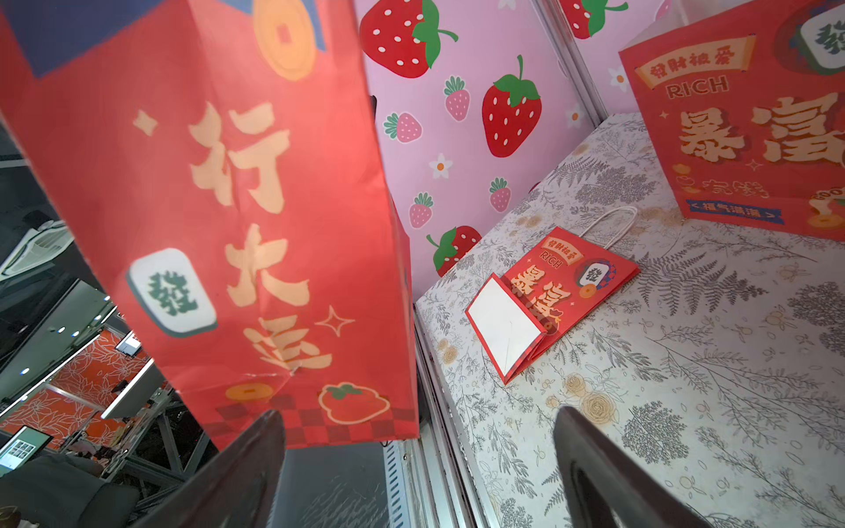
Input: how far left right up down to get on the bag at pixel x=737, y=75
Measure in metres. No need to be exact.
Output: 0.30 right and 0.11 up
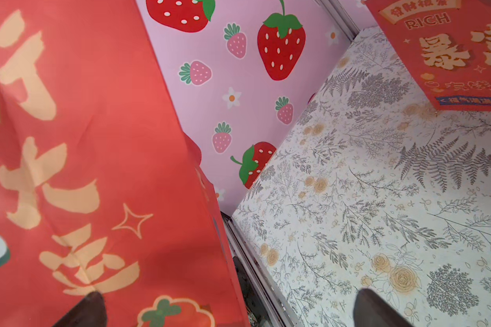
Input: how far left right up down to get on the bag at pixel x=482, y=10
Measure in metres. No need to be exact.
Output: 0.30 right and 0.09 up
